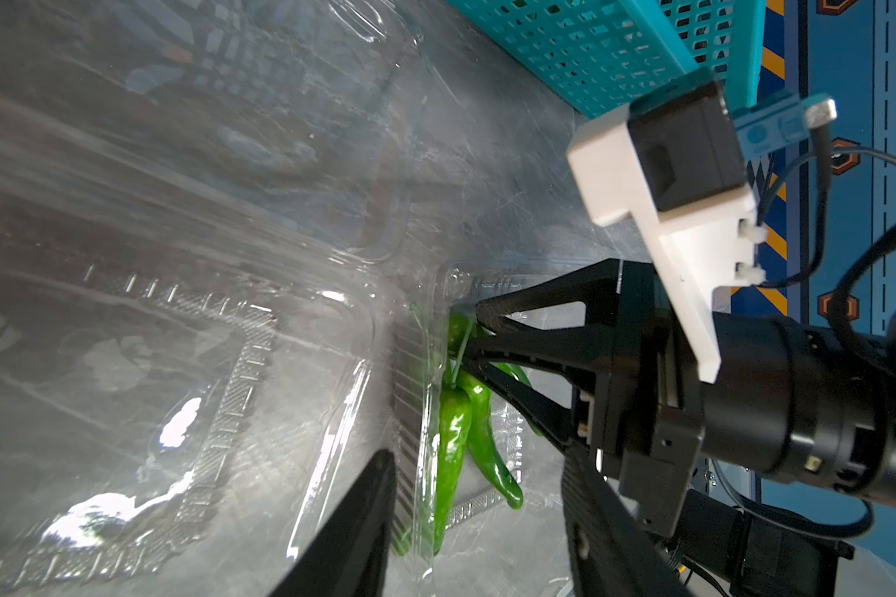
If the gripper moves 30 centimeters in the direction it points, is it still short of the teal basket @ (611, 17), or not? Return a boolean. False
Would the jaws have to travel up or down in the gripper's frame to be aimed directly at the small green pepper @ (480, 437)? Down
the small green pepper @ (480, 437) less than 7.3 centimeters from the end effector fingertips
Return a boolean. False
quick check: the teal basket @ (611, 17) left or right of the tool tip Right
